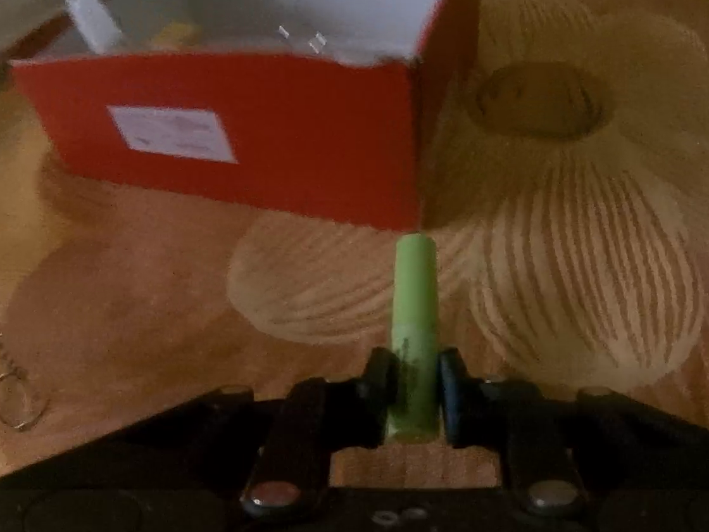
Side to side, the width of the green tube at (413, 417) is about 0.5 inches.
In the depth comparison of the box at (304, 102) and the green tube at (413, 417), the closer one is the green tube.
